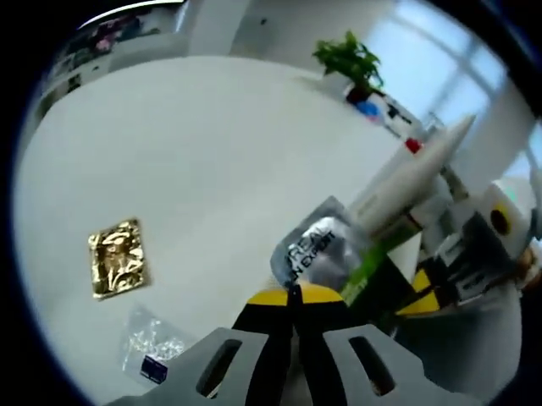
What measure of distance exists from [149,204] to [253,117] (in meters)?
0.241

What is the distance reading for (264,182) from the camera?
210mm

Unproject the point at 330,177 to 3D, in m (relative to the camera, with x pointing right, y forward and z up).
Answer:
(0.063, 0.268, 0.048)

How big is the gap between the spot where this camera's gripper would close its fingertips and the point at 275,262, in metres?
0.016

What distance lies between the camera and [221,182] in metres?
0.186

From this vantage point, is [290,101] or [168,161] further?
[290,101]

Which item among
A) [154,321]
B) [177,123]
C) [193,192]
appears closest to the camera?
[154,321]

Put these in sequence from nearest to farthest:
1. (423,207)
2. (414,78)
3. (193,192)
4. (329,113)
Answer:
1. (423,207)
2. (193,192)
3. (329,113)
4. (414,78)

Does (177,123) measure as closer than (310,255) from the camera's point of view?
No

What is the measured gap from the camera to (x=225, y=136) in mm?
237

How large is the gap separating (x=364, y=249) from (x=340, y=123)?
17.28 inches

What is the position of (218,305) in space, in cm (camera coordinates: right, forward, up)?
(-5.5, 11.5, -7.4)

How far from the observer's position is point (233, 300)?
0.399 ft

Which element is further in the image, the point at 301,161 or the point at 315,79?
the point at 315,79

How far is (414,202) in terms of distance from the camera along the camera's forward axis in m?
0.128

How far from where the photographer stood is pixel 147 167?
156mm

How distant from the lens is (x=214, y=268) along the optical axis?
0.131m

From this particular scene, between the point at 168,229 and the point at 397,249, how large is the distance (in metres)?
0.290

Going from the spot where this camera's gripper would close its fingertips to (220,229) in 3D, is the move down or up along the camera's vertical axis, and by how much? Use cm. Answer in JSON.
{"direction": "up", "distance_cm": 3.1}

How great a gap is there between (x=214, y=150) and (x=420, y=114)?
89.38 inches

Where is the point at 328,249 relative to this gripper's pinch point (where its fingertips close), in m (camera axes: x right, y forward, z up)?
(0.034, 0.018, 0.017)

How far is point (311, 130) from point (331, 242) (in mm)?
282

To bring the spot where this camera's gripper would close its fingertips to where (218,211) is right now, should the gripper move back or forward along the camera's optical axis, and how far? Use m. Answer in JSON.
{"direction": "forward", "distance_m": 0.040}

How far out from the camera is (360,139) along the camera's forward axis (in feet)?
1.490

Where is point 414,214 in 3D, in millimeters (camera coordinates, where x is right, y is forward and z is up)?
(112, 133, -5)

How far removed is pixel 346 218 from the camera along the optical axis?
158 mm

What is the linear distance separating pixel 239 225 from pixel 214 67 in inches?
26.77
